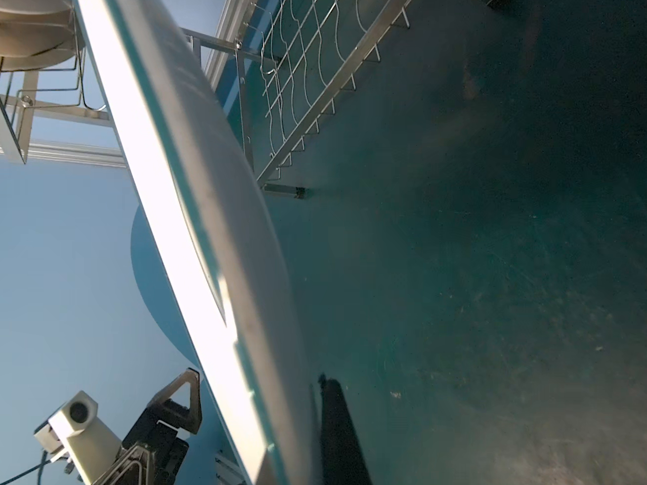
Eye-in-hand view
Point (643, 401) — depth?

It's roughly 188 mm from the lens.

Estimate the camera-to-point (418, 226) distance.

Point (418, 226) sits about 306 mm away.

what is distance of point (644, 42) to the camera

Roughly 179 mm from the viewpoint.

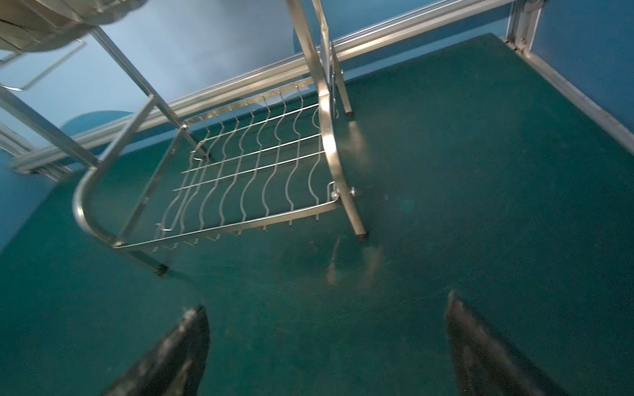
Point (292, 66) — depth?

It's roughly 467 mm from the lens.

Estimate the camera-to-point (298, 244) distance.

Point (298, 244) sits about 345 mm away.

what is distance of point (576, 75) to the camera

Roughly 357 mm from the viewpoint.

